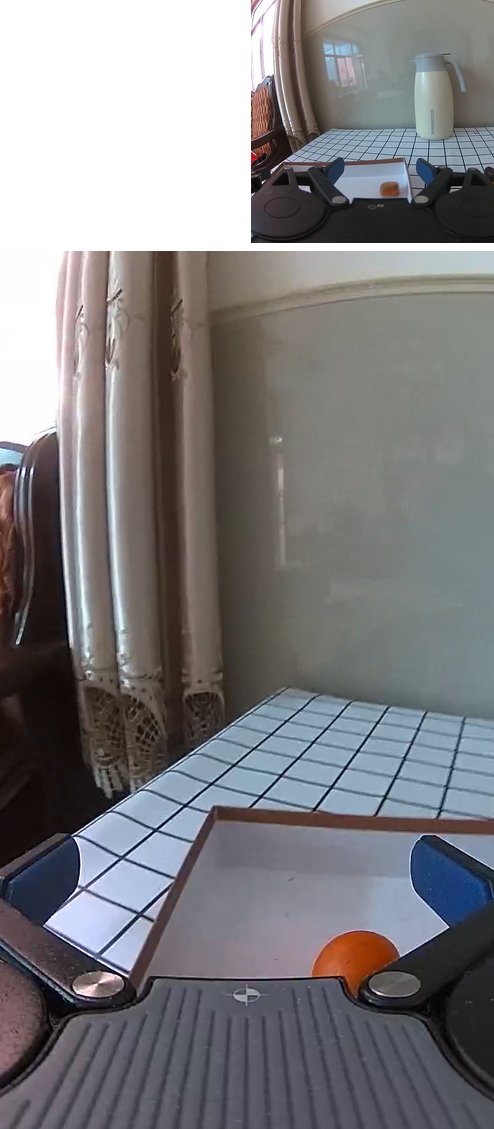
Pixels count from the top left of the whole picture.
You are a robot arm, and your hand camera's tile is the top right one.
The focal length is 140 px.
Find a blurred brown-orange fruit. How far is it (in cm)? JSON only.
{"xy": [390, 188], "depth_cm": 22.4}
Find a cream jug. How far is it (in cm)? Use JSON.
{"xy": [433, 101], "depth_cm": 38.2}
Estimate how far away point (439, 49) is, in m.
0.42
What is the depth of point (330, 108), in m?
0.66
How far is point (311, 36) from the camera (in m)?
0.56
